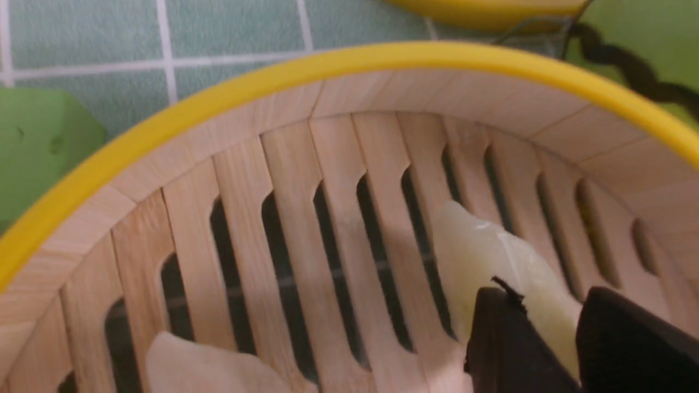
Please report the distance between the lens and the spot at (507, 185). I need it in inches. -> 6.4 in
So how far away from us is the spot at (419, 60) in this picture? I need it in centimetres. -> 12.8 cm
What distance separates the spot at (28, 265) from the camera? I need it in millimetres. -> 102 mm
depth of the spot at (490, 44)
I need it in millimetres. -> 202 mm
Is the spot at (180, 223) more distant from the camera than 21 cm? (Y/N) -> N
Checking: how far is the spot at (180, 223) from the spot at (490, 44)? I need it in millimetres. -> 141 mm
